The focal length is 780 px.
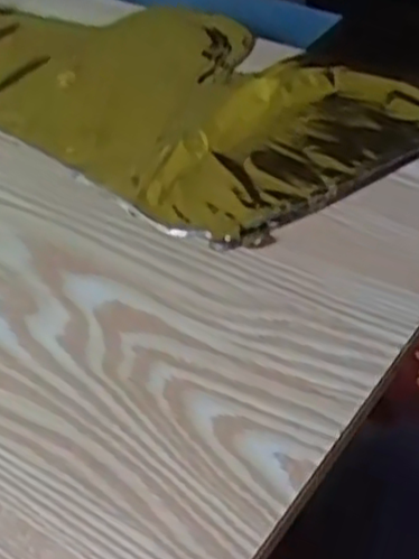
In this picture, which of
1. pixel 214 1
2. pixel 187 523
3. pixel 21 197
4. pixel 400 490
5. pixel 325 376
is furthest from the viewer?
pixel 214 1

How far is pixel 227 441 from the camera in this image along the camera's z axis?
337mm

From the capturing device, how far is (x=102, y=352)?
15.02 inches

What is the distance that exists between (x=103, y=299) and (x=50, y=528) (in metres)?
0.136

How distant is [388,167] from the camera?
48.7 centimetres

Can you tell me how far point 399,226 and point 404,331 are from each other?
8.5 cm

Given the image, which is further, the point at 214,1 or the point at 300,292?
the point at 214,1

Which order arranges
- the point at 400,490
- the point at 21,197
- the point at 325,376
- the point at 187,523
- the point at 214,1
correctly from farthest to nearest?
the point at 214,1, the point at 400,490, the point at 21,197, the point at 325,376, the point at 187,523

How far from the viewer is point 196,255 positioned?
433 mm

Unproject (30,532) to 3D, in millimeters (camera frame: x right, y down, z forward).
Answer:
(-73, 104, 310)

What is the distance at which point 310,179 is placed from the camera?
0.474 meters

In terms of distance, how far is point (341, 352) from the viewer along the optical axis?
372mm

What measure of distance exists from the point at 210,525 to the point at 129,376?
90 mm

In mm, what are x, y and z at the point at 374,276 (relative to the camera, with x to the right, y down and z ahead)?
(87, -1, 411)

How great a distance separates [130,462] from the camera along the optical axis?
1.091 ft

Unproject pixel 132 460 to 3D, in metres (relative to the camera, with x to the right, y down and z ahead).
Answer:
(-0.033, 0.079, 0.333)

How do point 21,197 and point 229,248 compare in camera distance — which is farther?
point 21,197

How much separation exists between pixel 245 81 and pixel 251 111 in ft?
0.171

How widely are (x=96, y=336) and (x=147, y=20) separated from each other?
34.4 cm

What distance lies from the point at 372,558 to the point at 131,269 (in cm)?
34.4

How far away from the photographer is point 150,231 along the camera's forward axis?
44.8cm

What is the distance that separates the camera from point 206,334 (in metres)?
0.388
